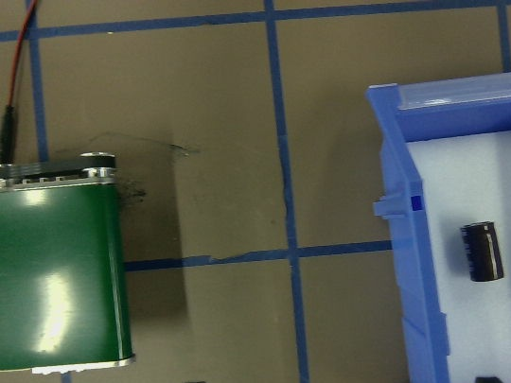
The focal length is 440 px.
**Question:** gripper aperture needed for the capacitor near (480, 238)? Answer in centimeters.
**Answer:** 2.8

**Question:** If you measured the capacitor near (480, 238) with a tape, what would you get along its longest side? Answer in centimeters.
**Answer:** 5.3

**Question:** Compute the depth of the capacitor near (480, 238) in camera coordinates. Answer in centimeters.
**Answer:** 39.1

